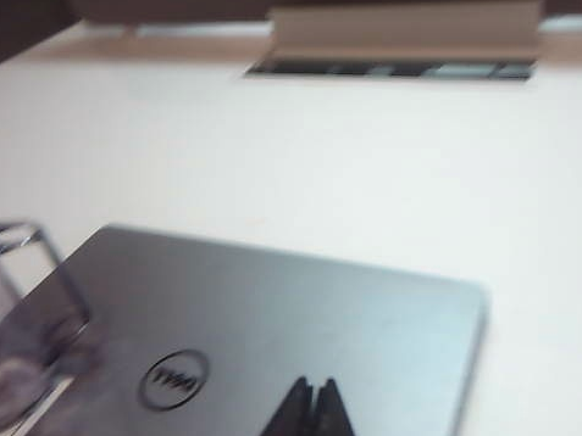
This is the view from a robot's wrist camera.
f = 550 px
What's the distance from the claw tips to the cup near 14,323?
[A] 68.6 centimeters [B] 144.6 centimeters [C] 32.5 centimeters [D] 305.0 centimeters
[C]
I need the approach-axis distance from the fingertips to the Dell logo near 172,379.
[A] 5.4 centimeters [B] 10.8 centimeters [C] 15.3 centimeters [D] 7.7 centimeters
[C]
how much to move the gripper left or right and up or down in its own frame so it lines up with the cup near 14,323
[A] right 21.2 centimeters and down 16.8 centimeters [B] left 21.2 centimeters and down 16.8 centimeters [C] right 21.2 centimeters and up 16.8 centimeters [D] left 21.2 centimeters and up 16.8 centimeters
[B]
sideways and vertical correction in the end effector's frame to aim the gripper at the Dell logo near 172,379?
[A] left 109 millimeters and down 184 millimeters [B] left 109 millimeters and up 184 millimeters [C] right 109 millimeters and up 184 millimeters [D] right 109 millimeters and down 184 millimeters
[A]
